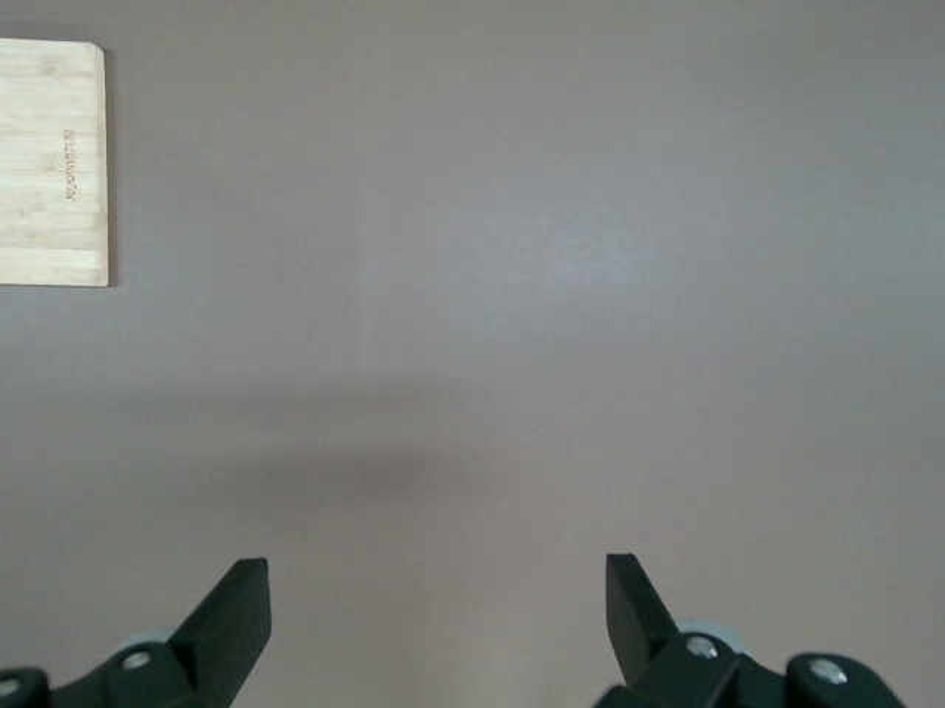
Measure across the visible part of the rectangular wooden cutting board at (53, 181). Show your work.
Physical size ≈ 23.9 cm
Edges: (53, 42), (53, 283)
Size in the image = 283 - 42 = 241 px
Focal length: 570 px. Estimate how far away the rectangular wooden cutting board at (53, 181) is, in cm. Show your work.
Depth = focal length · physical size / size in the image = 570 · 23.9 / 241 = 56.5 cm
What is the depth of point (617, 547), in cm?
62.8
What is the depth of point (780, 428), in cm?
61.7
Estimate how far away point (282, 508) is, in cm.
62.0
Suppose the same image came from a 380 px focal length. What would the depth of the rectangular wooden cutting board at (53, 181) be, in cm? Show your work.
Depth = focal length · physical size / size in the image = 380 · 23.9 / 241 = 37.7 cm
